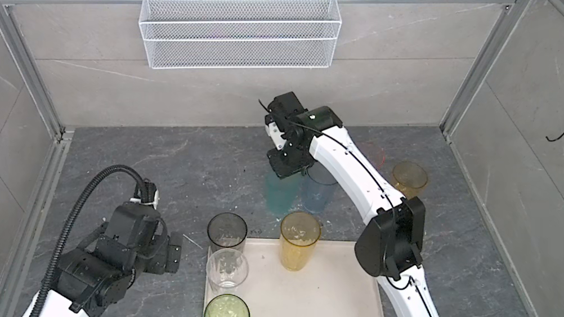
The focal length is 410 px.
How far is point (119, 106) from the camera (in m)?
1.207
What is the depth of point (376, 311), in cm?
87.9
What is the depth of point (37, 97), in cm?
114.3
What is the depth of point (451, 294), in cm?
91.3
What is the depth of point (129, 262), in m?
0.568
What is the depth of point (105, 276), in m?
0.500
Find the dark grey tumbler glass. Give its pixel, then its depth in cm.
(225, 231), 85.8 cm
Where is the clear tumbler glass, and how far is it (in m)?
(228, 268), 0.870 m
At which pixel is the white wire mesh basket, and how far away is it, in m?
(229, 39), 0.958 m
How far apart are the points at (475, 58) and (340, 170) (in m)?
0.678
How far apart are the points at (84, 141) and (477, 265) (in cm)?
108.2
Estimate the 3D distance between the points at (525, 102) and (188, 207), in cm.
85.0
